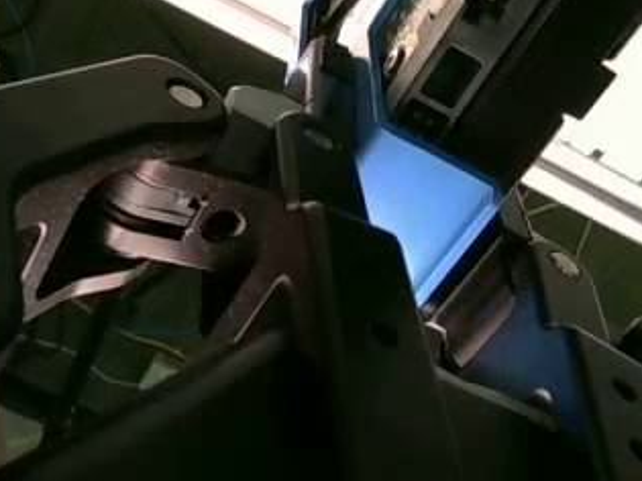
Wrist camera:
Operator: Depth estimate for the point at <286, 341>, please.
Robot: Roughly 8.7cm
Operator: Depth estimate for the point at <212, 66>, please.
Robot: Roughly 136.7cm
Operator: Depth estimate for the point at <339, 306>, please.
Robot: Roughly 8.4cm
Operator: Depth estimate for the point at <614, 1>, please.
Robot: Roughly 11.4cm
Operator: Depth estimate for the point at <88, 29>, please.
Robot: Roughly 133.4cm
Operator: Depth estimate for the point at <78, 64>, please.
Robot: Roughly 136.9cm
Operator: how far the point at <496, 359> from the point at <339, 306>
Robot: Roughly 4.4cm
